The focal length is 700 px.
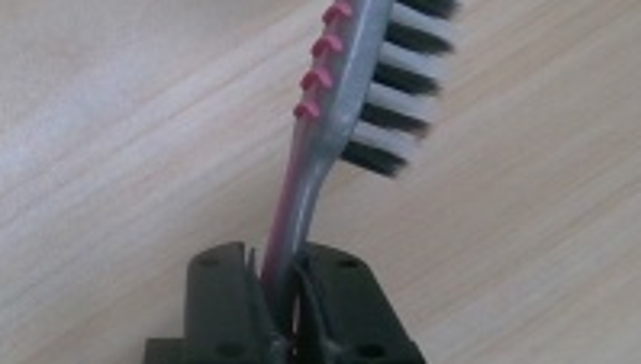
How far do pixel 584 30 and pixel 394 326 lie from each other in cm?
13.5

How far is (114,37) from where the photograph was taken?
14.6cm

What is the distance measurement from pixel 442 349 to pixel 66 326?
0.087 m

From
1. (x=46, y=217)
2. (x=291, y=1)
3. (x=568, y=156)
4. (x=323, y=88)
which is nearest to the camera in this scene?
(x=323, y=88)

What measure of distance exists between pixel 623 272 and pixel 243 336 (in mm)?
138

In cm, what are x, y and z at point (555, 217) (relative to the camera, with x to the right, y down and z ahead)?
(5.7, 0.9, 18.4)

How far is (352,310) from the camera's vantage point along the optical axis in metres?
0.088

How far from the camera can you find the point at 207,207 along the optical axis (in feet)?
0.490

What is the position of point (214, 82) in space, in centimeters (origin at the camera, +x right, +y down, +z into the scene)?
(-2.4, -2.2, 15.4)

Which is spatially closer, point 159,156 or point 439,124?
point 159,156

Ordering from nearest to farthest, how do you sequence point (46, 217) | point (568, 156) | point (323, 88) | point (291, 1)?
point (323, 88) → point (46, 217) → point (291, 1) → point (568, 156)

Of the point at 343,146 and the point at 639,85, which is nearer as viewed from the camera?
the point at 343,146

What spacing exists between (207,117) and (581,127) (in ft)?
0.318

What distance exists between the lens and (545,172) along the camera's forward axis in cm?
18.5

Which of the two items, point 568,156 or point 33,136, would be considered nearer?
point 33,136

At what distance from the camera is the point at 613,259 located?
189 millimetres

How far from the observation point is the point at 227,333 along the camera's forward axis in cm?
8.2

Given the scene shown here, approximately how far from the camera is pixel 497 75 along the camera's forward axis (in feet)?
0.600

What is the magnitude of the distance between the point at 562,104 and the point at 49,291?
0.435 ft

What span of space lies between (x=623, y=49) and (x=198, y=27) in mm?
113

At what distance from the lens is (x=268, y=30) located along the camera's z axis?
161mm

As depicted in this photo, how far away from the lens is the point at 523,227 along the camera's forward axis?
18.0 cm

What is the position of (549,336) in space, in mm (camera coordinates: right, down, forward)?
(55, 38, 179)
